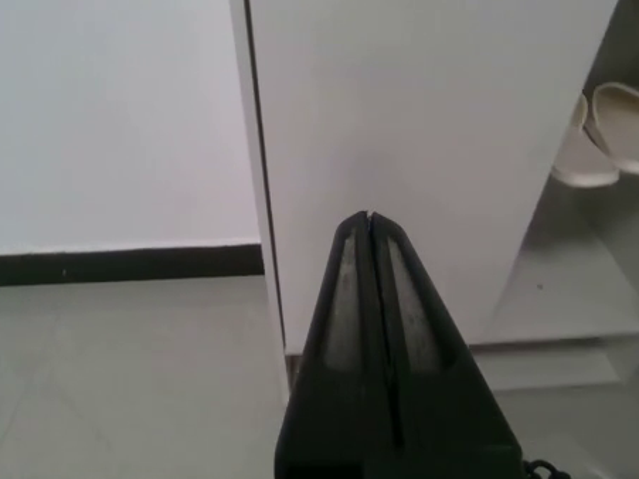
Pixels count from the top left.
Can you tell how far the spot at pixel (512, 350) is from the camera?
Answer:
Roughly 78.4 cm
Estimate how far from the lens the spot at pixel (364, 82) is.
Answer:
Roughly 37.5 cm
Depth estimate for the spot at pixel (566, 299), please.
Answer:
Roughly 70.5 cm
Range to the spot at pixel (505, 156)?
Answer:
Roughly 43.0 cm
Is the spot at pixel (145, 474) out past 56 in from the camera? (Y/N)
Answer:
N
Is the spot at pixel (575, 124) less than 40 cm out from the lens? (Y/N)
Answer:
N
